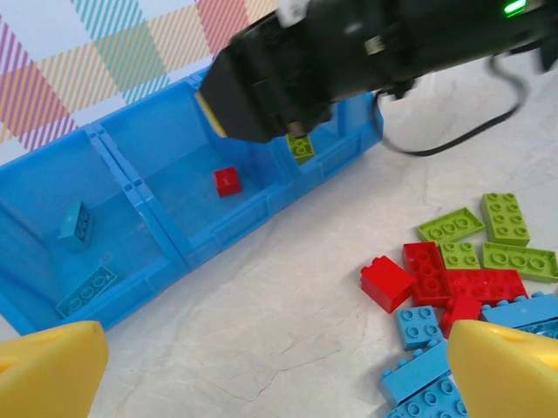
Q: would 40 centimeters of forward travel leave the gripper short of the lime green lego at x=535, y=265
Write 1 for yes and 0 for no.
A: 0
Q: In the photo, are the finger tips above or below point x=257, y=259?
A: Below.
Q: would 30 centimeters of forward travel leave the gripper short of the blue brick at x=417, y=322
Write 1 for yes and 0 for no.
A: 0
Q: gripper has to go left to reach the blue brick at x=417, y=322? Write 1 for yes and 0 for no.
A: 0
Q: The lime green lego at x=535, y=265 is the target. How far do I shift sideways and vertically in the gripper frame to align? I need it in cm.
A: Right by 25.7 centimeters, down by 12.2 centimeters.
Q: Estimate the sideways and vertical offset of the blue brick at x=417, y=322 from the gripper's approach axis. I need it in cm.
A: Right by 12.7 centimeters, down by 15.1 centimeters.
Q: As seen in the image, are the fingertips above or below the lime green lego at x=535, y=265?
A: Below.
